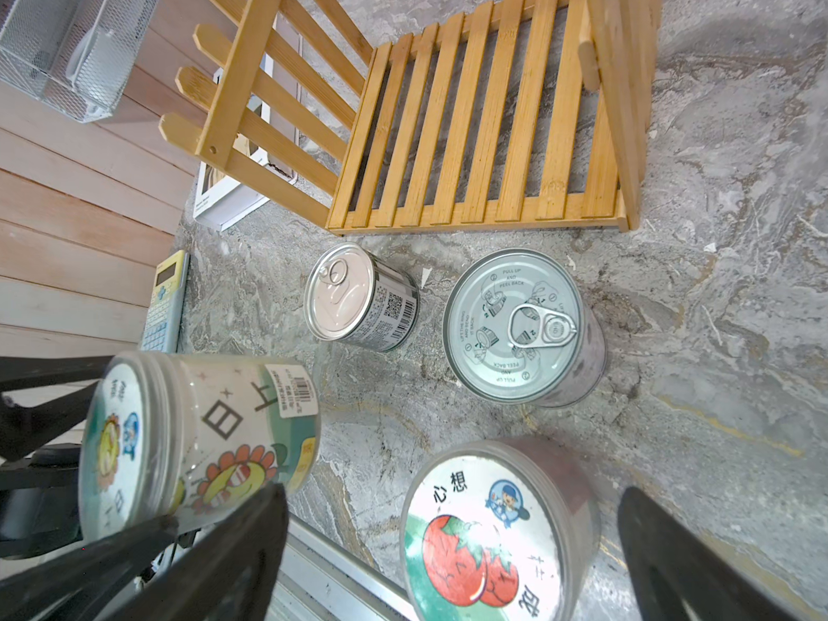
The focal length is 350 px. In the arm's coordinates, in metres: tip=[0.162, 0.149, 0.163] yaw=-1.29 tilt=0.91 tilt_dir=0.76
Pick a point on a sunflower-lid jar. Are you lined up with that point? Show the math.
Sunflower-lid jar: at (195, 436)
Where the gripper would land if it went straight down: (538, 475)
Offset right in the image ≈ -0.123 m
Offset up in the image ≈ 0.014 m
Image right, in the arm's axes = (cos(yaw), sin(yaw)) = (cos(-1.29), sin(-1.29)) = (0.277, -0.961)
Image up, in the arm's axes = (-sin(yaw), cos(yaw)) = (0.961, 0.277)
Move = offset right × image right + offset up × image up = -0.123 × (0.277, -0.961) + 0.014 × (0.961, 0.277) = (-0.021, 0.122) m
New position = tip + move = (0.162, 0.149) + (-0.021, 0.122) = (0.141, 0.271) m
Distance to move = √((-0.021)² + 0.122²) = 0.124 m
Lined up (within 0.02 m)? 0.124 ≥ 0.02, so no
